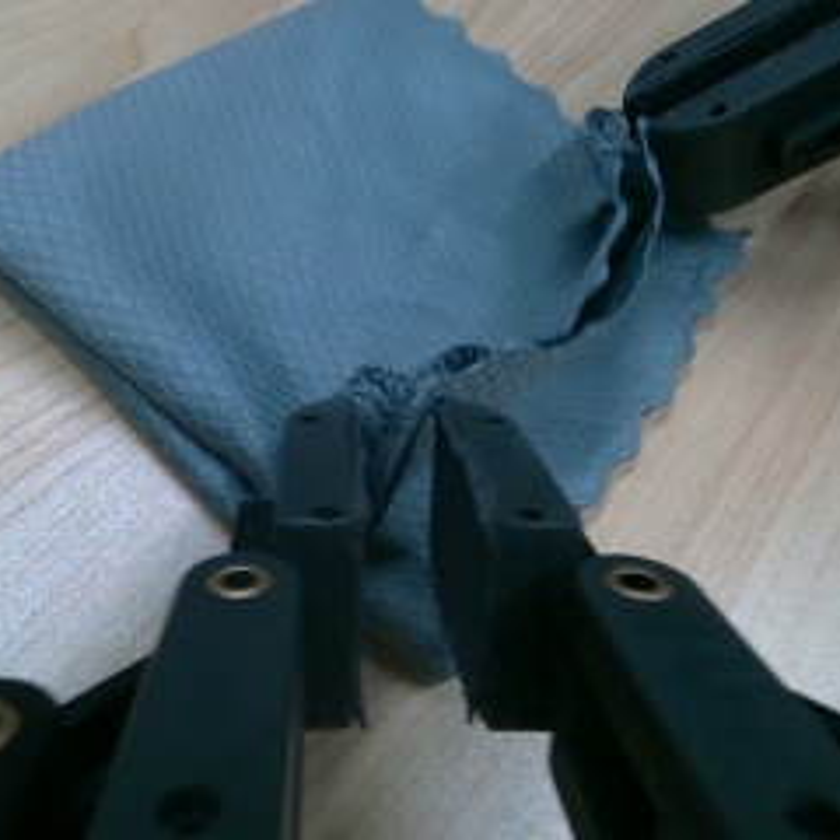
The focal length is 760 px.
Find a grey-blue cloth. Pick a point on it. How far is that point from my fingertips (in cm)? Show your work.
Where the fingertips would meet: pixel (383, 471), depth ≈ 11.4 cm
Grey-blue cloth: pixel (327, 218), depth ≈ 14.8 cm
Forward = object depth - fingertip depth = 14.8 - 11.4 = 3.4 cm
Right of the fingertips ≈ -0.8 cm
Down from the fingertips ≈ -4.7 cm
Straight-line distance = sqrt(forward^2 + right^2 + down^2) = sqrt(3.4^2 + (-0.8)^2 + (-4.7)^2) = 5.9 cm
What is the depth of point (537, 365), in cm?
12.5
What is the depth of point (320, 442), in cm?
8.9
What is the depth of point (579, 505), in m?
0.119
